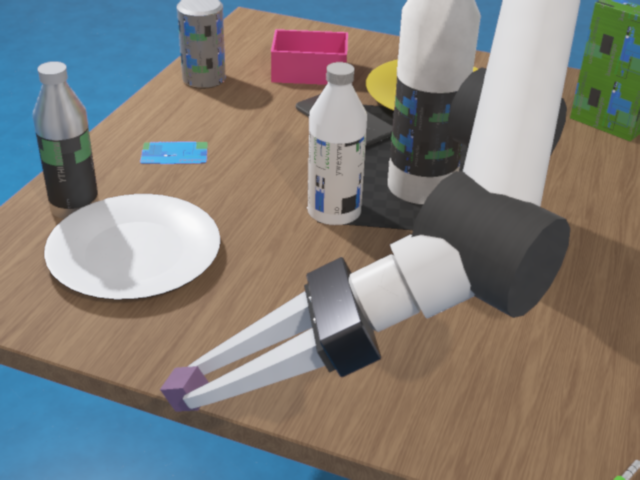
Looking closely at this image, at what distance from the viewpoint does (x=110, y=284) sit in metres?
0.975

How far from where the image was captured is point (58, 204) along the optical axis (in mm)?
1075

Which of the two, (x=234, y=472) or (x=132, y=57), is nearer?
(x=234, y=472)

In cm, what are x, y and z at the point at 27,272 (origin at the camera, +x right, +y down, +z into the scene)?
(-32.4, 3.6, 100.3)

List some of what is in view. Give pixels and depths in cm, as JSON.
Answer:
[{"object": "cube", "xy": [183, 386], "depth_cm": 71.7}, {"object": "card", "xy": [174, 153], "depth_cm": 121.0}]

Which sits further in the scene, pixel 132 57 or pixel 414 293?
pixel 132 57

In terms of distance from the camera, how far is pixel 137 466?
159.1cm

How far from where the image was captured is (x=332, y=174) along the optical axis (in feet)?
3.434

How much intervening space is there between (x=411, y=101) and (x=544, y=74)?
33.0cm

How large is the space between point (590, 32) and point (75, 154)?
2.305 feet

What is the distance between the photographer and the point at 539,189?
0.707m

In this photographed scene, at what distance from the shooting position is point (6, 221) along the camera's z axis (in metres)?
1.079

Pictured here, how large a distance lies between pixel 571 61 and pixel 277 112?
189.7 centimetres

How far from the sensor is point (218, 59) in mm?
1340

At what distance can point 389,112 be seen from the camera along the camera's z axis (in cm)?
131.5

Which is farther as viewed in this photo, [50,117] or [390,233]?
[390,233]

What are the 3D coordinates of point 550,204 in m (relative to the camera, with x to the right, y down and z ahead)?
(0.290, -0.045, 1.138)

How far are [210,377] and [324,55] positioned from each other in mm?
634
